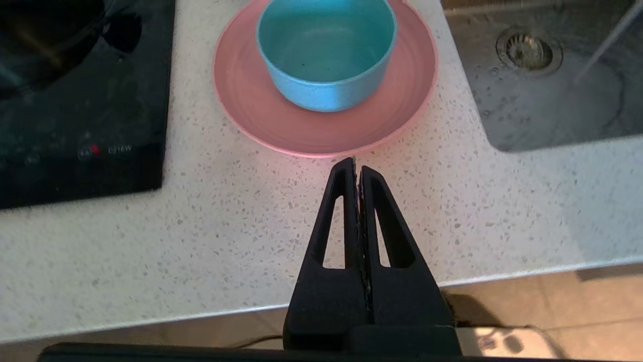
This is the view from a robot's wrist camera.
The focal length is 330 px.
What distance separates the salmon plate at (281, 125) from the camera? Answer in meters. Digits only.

0.271

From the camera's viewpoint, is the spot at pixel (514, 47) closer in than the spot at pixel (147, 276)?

nope

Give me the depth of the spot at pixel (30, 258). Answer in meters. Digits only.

0.260

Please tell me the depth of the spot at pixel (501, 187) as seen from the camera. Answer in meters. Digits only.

0.259

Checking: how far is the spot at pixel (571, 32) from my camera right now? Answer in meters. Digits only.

0.312

